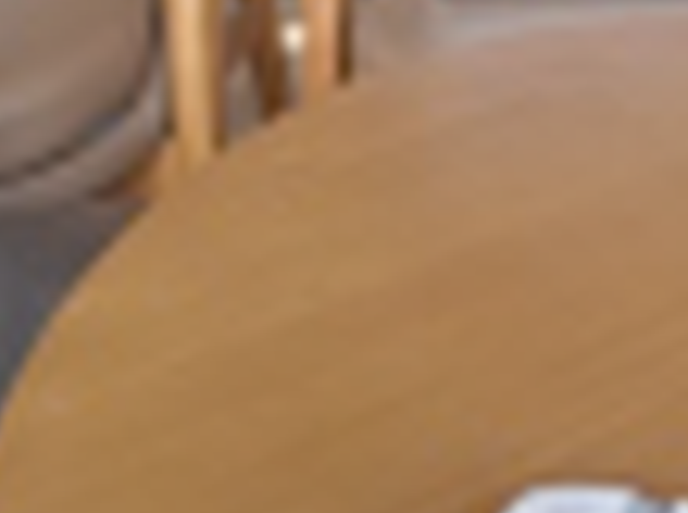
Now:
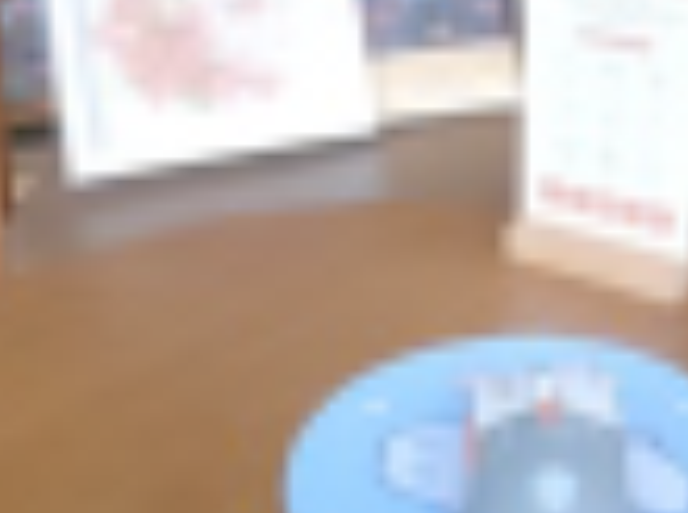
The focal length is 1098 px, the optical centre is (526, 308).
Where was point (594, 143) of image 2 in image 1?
out of view
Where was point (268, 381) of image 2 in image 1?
out of view
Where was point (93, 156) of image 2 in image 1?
out of view
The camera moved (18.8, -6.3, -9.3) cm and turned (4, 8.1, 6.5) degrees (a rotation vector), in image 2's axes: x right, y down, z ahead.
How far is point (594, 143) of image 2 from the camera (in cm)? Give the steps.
Match in image 1: out of view, so can't triangulate
Depth by eye: about 57.0 cm
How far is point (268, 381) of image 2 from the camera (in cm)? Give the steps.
Match in image 1: out of view, so can't triangulate
Depth by eye: about 50.6 cm
